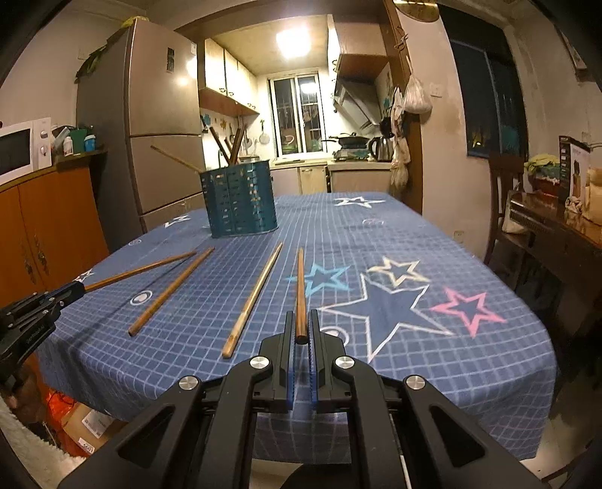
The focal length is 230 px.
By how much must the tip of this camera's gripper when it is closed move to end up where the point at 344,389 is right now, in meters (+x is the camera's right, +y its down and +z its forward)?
(0.014, 0.008, -0.062)

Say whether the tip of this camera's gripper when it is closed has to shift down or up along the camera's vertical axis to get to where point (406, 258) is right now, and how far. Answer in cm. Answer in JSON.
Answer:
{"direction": "up", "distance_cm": 3.3}

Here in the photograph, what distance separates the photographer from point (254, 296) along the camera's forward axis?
0.239m

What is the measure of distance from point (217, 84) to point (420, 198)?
2.071 meters

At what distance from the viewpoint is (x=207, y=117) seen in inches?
89.98

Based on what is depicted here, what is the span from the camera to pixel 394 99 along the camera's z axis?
3.878 ft

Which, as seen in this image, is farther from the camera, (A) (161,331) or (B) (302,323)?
(A) (161,331)

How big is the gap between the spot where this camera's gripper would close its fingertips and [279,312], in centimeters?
9.1

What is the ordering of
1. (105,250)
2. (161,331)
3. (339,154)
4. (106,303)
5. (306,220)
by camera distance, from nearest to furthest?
(161,331) → (106,303) → (306,220) → (105,250) → (339,154)

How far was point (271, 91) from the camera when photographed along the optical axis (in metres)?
2.965

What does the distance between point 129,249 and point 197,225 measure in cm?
21.2

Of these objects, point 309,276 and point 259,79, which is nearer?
point 309,276

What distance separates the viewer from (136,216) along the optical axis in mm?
834

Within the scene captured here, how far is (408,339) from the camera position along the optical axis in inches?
6.26

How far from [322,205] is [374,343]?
50.7 cm

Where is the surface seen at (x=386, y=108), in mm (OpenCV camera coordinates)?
(764, -1303, 1642)

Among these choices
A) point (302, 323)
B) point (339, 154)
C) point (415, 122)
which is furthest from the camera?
point (339, 154)

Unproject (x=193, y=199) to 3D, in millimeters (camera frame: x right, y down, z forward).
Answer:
(-587, -312, 1158)

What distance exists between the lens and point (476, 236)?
1351 mm

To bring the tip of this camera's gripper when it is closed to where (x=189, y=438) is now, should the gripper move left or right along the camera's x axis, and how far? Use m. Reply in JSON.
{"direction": "left", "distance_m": 0.031}

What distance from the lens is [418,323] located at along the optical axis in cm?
17.2

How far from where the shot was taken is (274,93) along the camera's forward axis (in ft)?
9.784

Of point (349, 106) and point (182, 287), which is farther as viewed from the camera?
point (349, 106)

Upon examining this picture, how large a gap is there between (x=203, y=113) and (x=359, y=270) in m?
2.856

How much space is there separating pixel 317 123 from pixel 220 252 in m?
3.532

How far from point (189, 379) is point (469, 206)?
1.756 m

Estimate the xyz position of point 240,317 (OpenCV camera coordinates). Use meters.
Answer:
(-0.055, 0.056, 0.205)
